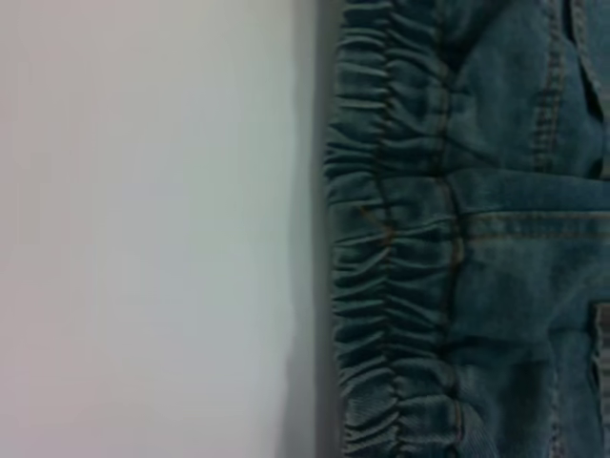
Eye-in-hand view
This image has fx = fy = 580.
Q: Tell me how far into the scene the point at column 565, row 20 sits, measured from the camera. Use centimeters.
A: It's about 26.1 centimeters away.
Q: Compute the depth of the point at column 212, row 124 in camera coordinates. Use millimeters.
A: Maybe 183 millimeters.
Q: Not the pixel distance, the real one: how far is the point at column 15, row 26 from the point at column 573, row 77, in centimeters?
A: That's roughly 21.1 centimeters.
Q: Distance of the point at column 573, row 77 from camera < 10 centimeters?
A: no
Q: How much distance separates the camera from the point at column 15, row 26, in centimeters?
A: Approximately 15.7 centimeters.
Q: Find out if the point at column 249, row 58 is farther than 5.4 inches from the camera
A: yes
